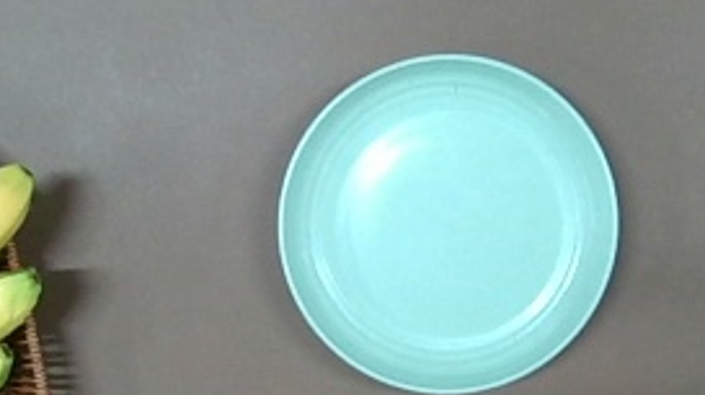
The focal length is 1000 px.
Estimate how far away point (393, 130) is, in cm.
59.6
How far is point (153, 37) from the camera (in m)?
0.602
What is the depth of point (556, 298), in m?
0.601
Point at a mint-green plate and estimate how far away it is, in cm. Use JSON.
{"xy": [450, 202], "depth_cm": 60.2}
